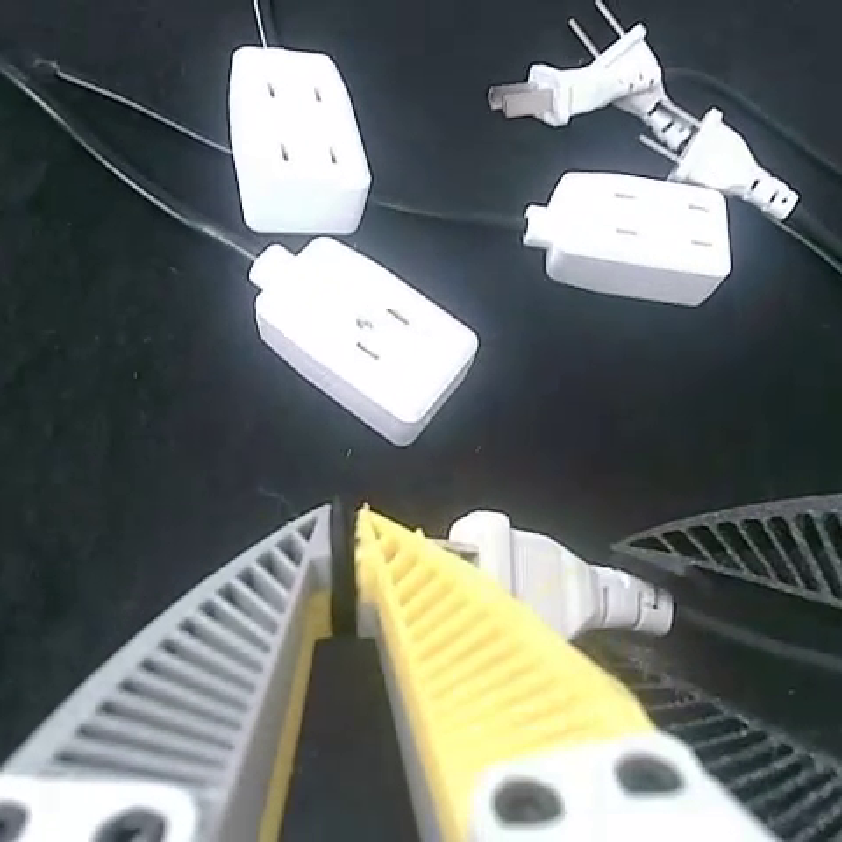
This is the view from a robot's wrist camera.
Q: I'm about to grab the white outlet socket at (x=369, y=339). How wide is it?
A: Roughly 1.3 in.
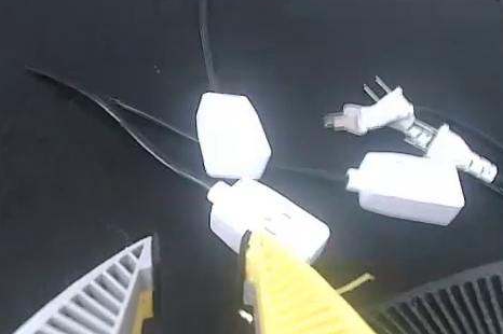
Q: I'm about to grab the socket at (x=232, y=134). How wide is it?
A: Roughly 1.3 in.
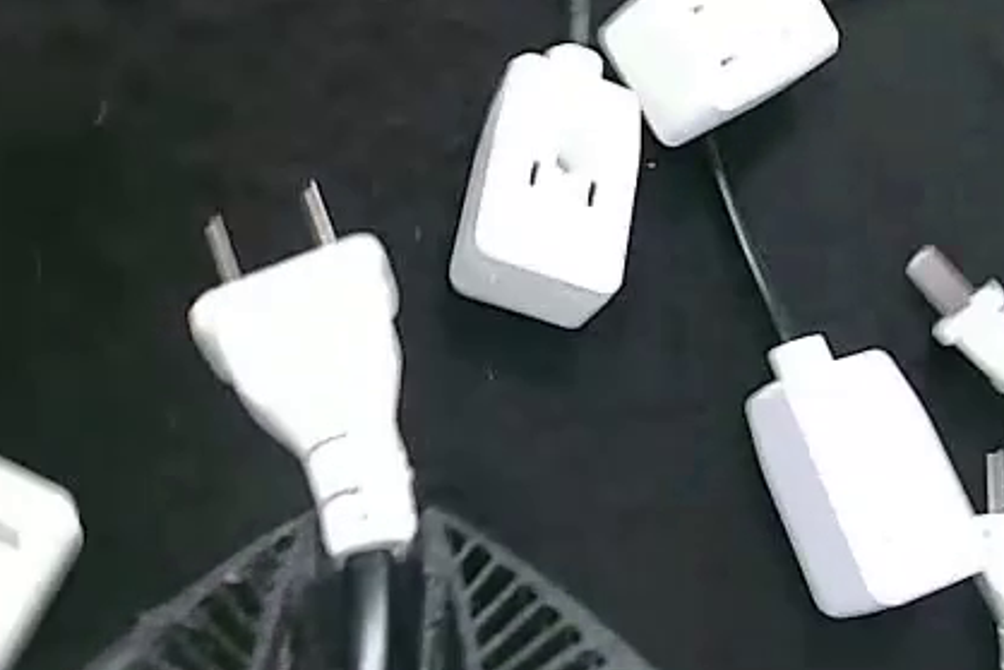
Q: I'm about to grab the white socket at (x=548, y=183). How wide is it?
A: Roughly 1.2 in.
